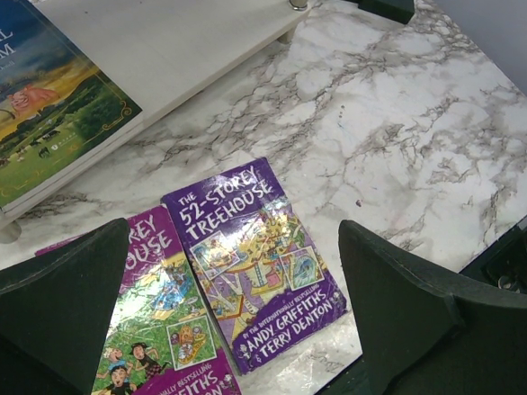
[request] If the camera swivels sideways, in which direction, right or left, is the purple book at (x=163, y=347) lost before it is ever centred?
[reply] right
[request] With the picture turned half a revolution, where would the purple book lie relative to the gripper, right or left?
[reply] right
